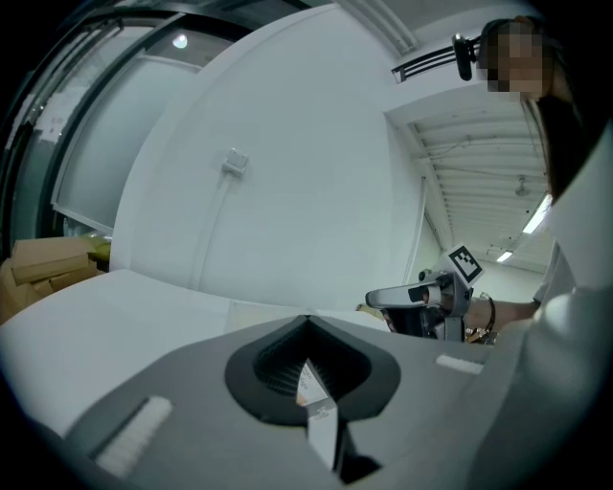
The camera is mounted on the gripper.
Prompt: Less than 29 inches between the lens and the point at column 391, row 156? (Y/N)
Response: N

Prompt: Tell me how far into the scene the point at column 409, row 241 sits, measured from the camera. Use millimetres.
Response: In camera coordinates, the point at column 409, row 241 has a depth of 1446 millimetres.

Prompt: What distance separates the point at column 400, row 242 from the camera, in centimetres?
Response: Seen from the camera, the point at column 400, row 242 lies at a depth of 130.8 centimetres.

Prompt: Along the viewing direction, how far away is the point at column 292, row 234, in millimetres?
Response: The distance between the lens and the point at column 292, row 234 is 676 millimetres.

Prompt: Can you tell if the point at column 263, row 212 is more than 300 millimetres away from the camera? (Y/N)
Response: Y

